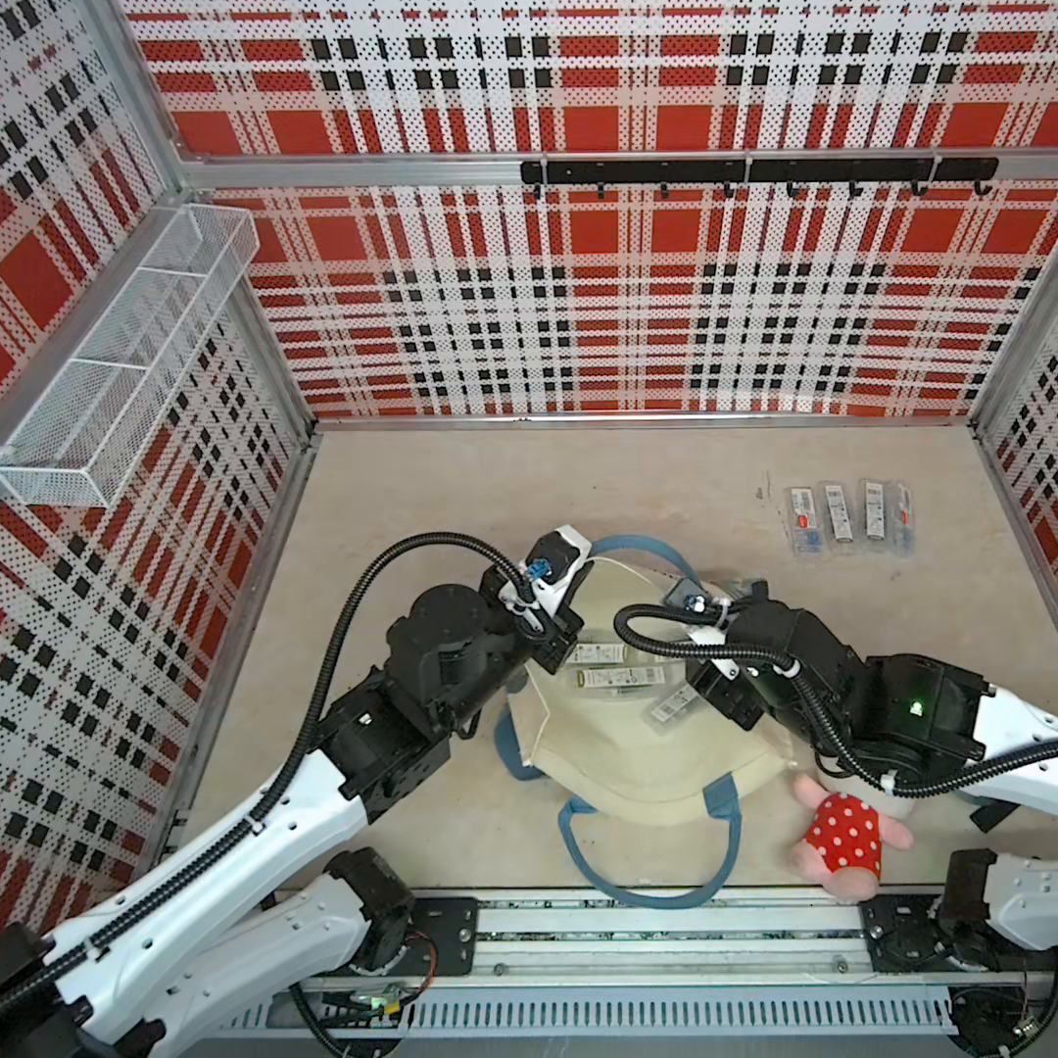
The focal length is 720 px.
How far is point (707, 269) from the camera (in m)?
1.069
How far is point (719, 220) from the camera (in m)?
1.003
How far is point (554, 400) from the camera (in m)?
1.278
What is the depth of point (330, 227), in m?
0.991
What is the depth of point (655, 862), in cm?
79.7
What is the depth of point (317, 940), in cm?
59.0
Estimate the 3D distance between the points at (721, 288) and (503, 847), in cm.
82.0
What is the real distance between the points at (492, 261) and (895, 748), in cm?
84.8
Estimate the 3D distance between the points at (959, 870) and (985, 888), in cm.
3.3
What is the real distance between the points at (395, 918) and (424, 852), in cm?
15.8
